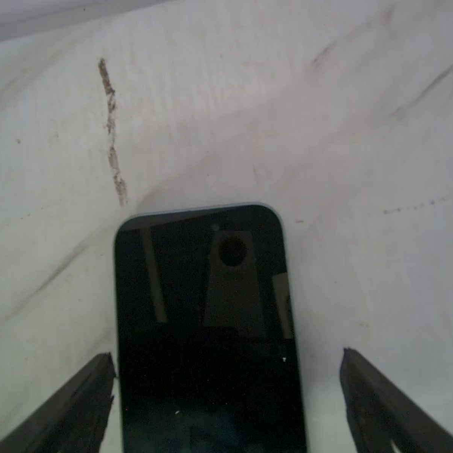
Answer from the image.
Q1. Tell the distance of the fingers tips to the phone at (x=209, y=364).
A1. Close to 9 mm.

